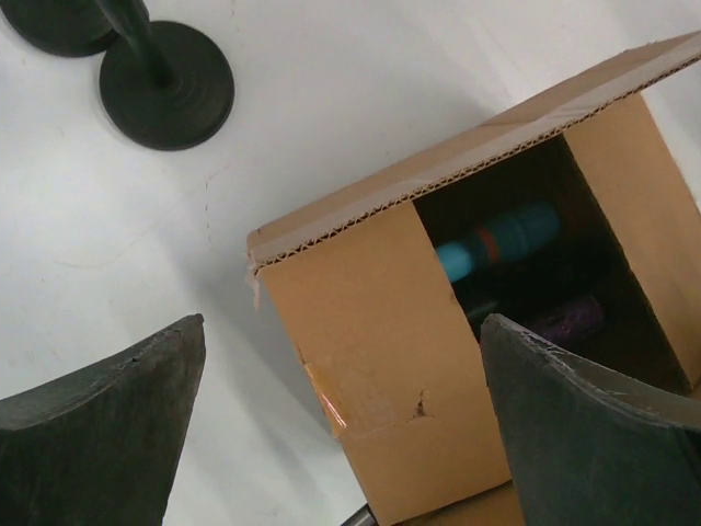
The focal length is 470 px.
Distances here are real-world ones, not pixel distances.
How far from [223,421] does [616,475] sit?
372 millimetres

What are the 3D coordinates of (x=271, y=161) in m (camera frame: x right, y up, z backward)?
(-0.071, 0.090, -0.417)

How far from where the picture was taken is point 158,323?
1.302 feet

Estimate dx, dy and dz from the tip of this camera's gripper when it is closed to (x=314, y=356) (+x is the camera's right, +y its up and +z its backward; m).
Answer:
(-0.018, -0.036, -0.131)

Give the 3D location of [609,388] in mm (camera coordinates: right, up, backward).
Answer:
(47, -23, -86)

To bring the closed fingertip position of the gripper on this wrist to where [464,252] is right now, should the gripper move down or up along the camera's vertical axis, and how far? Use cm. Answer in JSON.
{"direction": "up", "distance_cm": 2.8}

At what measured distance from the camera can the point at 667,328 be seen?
0.935 ft

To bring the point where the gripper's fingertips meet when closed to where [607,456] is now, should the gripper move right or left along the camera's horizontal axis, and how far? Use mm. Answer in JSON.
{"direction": "right", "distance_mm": 45}

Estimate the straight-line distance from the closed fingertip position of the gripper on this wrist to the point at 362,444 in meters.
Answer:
0.16

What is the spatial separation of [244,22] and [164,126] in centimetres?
12.1

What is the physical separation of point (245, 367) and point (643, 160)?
33.8 cm

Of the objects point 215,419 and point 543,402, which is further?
point 215,419

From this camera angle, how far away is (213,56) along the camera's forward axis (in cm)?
40.2

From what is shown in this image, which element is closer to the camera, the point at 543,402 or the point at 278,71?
the point at 543,402

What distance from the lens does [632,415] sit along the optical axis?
0.07m

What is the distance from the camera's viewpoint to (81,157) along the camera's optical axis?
395 mm

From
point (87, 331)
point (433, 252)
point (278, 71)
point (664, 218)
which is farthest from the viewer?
point (278, 71)

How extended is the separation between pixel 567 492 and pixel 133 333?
0.38m

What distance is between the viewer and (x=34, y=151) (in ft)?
1.28

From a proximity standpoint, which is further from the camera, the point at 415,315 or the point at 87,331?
the point at 87,331

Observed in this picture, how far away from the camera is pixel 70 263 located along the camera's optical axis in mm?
390

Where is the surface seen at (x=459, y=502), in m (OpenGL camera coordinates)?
(0.066, -0.145, -0.285)

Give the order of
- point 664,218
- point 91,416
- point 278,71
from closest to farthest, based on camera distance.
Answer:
point 91,416 → point 664,218 → point 278,71

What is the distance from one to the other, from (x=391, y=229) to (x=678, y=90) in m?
0.40

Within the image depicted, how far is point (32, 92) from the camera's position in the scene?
0.39 m

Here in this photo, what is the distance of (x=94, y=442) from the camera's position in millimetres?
84

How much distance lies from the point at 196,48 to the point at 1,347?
0.972 ft
